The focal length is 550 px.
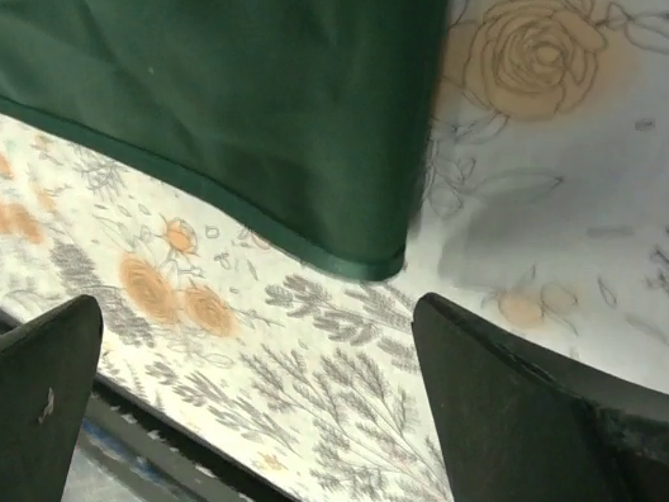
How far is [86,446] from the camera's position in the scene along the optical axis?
0.47 m

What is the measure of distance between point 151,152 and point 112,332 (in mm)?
161

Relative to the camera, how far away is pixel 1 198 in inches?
12.06

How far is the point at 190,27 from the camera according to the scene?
0.525ft

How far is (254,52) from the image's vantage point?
0.15 m

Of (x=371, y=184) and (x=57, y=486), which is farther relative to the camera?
(x=371, y=184)

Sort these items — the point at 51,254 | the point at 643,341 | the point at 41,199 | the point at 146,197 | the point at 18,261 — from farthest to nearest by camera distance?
the point at 18,261, the point at 51,254, the point at 41,199, the point at 146,197, the point at 643,341

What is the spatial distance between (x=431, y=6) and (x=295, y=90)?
43mm

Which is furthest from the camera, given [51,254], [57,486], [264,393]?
[51,254]

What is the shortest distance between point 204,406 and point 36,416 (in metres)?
0.21

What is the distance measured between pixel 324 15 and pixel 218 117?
5.5 centimetres

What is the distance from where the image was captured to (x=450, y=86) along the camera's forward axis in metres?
0.13

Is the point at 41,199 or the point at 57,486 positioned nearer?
the point at 57,486

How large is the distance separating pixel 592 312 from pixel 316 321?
9.4cm

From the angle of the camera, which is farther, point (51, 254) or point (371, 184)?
point (51, 254)

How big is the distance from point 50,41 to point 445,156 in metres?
0.16

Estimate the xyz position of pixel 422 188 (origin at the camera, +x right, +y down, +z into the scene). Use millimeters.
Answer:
(23, -17, 153)

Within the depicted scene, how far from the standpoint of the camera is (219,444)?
1.032ft

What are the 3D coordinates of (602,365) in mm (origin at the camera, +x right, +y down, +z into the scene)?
(69, 30, 154)

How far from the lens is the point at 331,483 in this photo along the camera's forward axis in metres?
0.27

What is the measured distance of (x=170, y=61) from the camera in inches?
6.75

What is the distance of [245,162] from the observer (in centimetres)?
17.3

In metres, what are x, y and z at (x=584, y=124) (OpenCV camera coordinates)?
(0.053, -0.027, 0.124)
